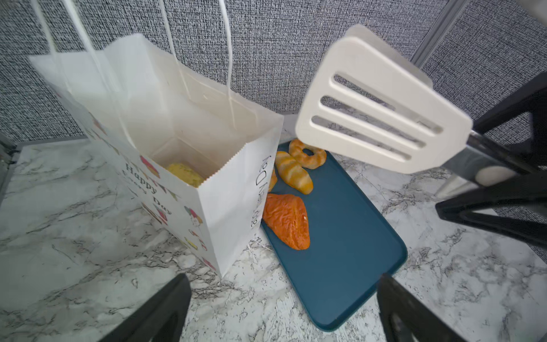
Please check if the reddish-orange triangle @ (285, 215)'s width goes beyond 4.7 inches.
no
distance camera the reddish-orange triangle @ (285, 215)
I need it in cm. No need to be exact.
38 centimetres.
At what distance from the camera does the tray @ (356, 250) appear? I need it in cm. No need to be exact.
About 41 centimetres.
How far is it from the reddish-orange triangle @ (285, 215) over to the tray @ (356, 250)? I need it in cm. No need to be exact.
Just about 17 centimetres.
